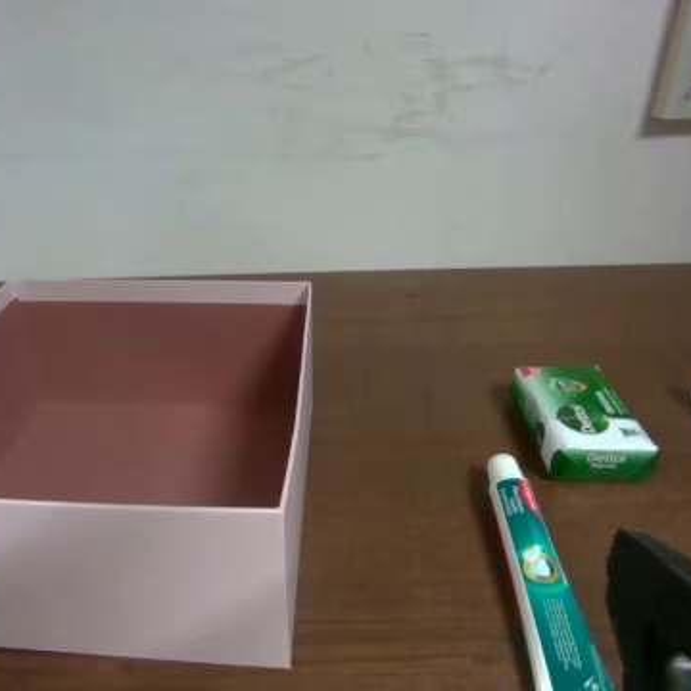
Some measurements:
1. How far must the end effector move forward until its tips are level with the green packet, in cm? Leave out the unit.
21.5
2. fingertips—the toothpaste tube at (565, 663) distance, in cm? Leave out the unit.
20.7
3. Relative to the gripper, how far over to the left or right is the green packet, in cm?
right by 17.3
